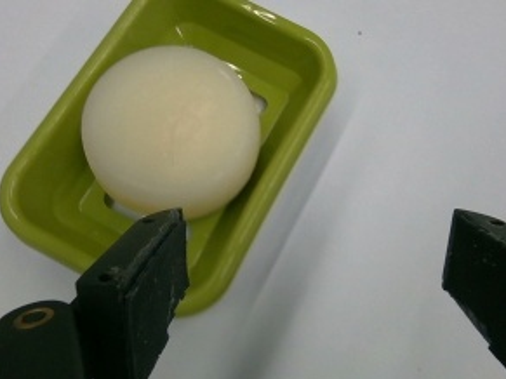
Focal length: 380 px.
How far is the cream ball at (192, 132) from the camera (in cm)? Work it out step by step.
Physical size ≈ 6.4 cm
Opposite edges: (82, 132), (259, 132)
Size in pixels = 259 - 82 = 177 px
Distance = focal length × physical size / size in pixels = 380 × 6.4 / 177 = 13.7 cm
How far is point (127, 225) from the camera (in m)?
0.167
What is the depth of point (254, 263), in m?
0.173
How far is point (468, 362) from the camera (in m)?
0.170
